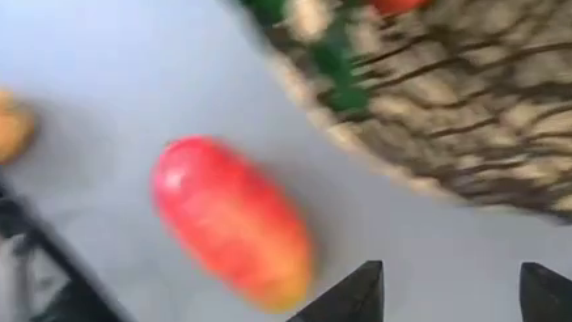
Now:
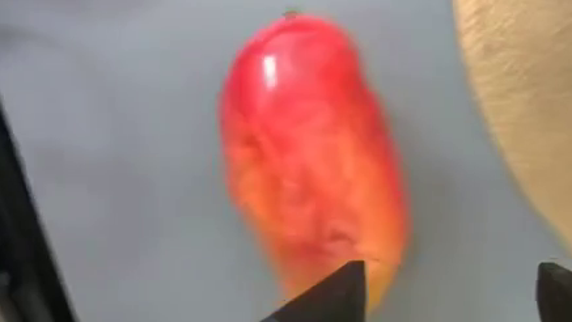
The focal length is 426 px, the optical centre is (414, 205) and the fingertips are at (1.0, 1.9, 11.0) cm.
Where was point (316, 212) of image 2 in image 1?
[241, 255]
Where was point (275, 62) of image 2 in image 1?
[174, 173]
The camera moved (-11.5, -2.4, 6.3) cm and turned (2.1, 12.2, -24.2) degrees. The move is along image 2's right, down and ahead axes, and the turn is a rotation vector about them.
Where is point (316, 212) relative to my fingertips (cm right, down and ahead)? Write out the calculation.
Same point in image 1: (241, 255)
Lens distortion: small
Corrected for the turn = (241, 255) rotated by (-2.1, -12.2, 24.2) degrees = (116, 172)
Shift in x = 116 − 316 = -200 px
Pixels from centre = 116 − 414 = -298 px
Depth = (focal length × move right − pixels from centre × move ahead) / shift = (426 × (-11.5) − (-298) × 6.3) / (-200) = (-4899 − (-1877.4)) / (-200) = -3021.6 / (-200) = 15.1 cm
Right of the camera = (x − centre x) × depth / focal length = (316 − 414) × 15.1 / 426 = -3.5 cm
Down from the camera = (y − centre y) × depth / focal length = (212 − 205) × 15.1 / 426 = 0.2 cm
From the fingertips = (right, down, depth) − fingertips = (-3.5, 0.2, 15.1) − (1.0, 1.9, 11.0) = (-4.5, -1.7, 4.1) cm
Would the fingertips close on that exact spot? no
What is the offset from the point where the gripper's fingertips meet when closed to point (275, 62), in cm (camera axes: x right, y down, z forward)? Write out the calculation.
Same point in image 1: (174, 173)
Lens distortion: small
Corrected for the turn = (174, 173) rotated by (-2.1, -12.2, 24.2) degrees = (80, 54)
Shift in x = 80 − 275 = -195 px
Pixels from centre = 80 − 414 = -334 px
Depth = (focal length × move right − pixels from centre × move ahead) / shift = (426 × (-11.5) − (-334) × 6.3) / (-195) = (-4899 − (-2104.2)) / (-195) = -2794.8 / (-195) = 14.3 cm
Right of the camera = (x − centre x) × depth / focal length = (275 − 414) × 14.3 / 426 = -4.7 cm
Down from the camera = (y − centre y) × depth / focal length = (62 − 205) × 14.3 / 426 = -4.8 cm
From the fingertips = (right, down, depth) − fingertips = (-4.7, -4.8, 14.3) − (1.0, 1.9, 11.0) = (-5.7, -6.7, 3.3) cm
Would the fingertips close on that exact spot? no
